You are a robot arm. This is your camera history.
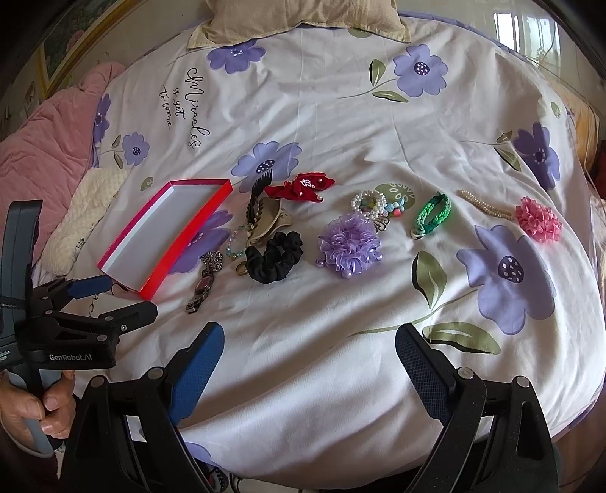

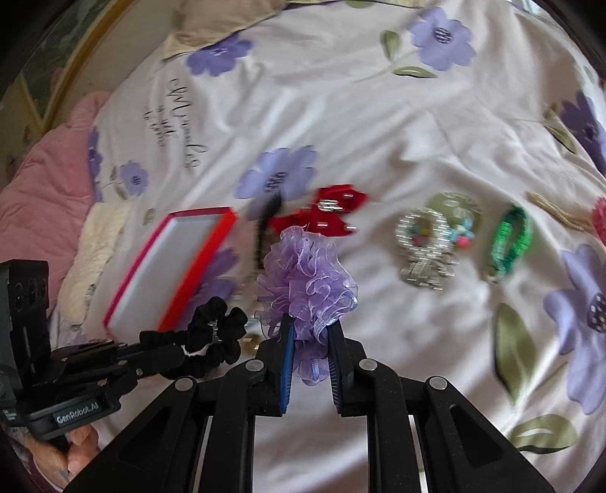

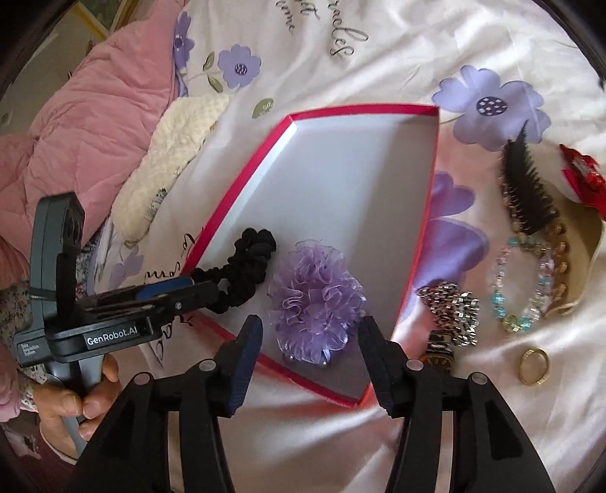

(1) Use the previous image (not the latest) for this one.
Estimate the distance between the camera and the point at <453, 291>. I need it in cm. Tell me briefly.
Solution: 17.9 cm from the camera.
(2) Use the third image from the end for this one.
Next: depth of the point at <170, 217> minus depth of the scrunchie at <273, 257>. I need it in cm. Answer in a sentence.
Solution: The point at <170, 217> is 15.3 cm farther back.
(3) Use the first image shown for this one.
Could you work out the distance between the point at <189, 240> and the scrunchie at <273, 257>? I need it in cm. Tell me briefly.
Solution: Somewhere around 19.1 cm.
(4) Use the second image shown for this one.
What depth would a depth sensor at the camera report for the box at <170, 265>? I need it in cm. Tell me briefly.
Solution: Approximately 38.0 cm.
